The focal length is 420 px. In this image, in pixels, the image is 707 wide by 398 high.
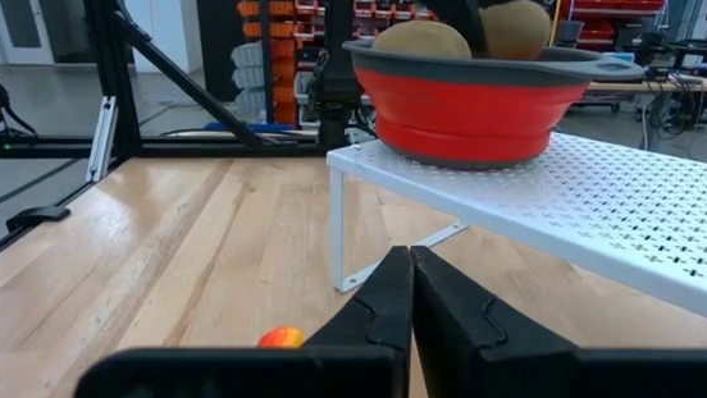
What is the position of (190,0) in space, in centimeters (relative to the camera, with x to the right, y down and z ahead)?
(-189.4, -230.9, 481.7)

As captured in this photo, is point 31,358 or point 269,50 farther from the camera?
point 269,50

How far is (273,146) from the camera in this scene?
752 millimetres

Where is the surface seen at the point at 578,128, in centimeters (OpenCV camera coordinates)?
(243.1, -76.1, 436.5)

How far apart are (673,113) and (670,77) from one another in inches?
15.94

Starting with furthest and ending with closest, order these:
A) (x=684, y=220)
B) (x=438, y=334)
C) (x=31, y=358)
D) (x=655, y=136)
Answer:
(x=655, y=136), (x=31, y=358), (x=684, y=220), (x=438, y=334)

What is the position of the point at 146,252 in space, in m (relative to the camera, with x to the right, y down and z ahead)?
(-0.224, 0.058, 0.456)

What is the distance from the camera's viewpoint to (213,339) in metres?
0.336

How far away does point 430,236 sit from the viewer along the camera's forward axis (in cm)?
48.9

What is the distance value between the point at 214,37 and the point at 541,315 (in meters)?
4.847

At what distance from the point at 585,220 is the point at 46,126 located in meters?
4.247

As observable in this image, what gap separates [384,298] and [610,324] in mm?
367

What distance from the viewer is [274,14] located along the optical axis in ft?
8.836

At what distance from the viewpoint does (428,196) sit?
274 mm

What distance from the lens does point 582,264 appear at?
0.207m

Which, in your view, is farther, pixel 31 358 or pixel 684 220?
pixel 31 358

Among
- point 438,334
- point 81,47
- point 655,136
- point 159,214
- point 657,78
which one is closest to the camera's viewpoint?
point 438,334

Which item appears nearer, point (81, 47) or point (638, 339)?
point (638, 339)

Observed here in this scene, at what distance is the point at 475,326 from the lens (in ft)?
0.206

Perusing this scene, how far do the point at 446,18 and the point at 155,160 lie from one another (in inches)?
23.45

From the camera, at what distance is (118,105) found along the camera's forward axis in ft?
2.314

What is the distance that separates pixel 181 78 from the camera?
2.283 ft
